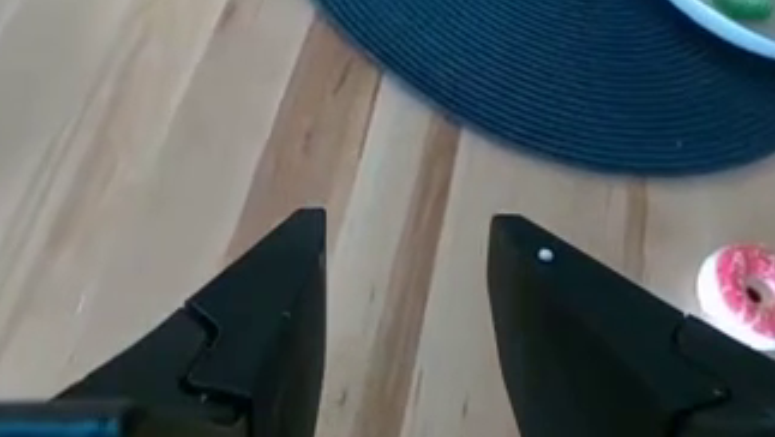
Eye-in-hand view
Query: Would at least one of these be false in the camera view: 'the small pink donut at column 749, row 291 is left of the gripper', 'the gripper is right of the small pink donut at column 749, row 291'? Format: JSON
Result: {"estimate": "yes"}
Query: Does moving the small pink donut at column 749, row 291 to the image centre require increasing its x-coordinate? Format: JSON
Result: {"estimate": "no"}
